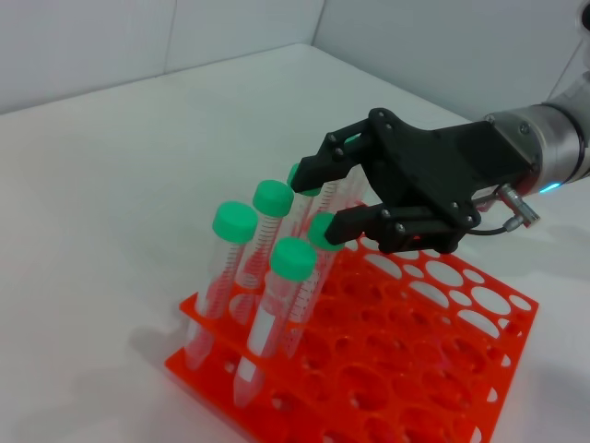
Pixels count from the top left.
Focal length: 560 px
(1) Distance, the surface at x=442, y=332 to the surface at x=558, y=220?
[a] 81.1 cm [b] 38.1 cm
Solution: [b]
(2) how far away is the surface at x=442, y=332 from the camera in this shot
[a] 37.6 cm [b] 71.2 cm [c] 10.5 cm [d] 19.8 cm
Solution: [a]
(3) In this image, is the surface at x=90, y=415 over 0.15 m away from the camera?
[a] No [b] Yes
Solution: [b]
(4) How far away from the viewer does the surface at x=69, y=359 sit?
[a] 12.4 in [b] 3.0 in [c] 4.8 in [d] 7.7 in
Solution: [a]
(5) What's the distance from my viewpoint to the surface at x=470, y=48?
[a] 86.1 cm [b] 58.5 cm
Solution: [a]
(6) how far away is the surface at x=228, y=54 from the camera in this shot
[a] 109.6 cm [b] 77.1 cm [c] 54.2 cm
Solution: [b]
